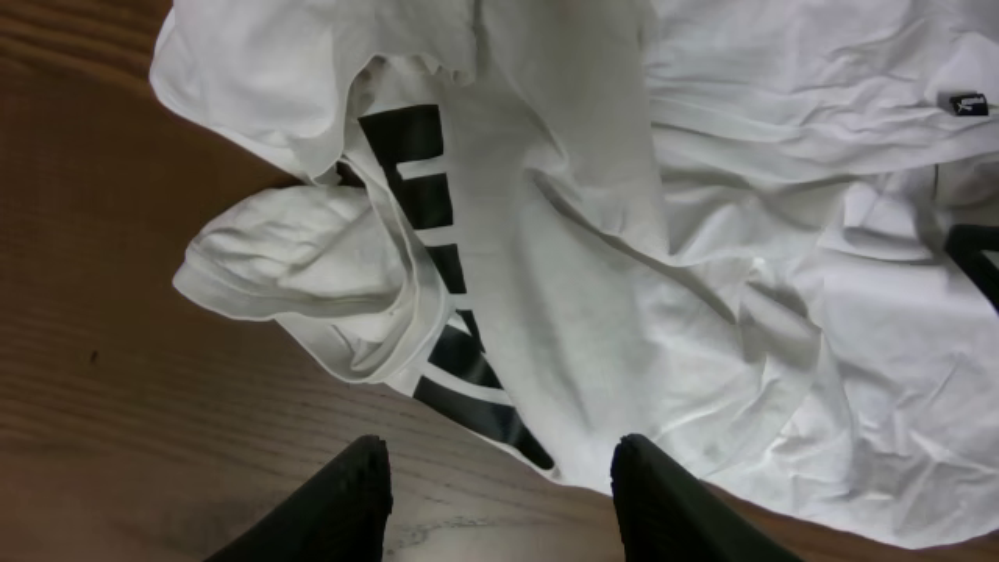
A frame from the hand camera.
How much more forward travel do the fingers need to be level with the white cloth seen at (723, 305)?
16.7 cm
Is the gripper currently to the right of the white cloth seen at (723, 305), so that it must move left? Write 1 for yes and 0 for no.
0
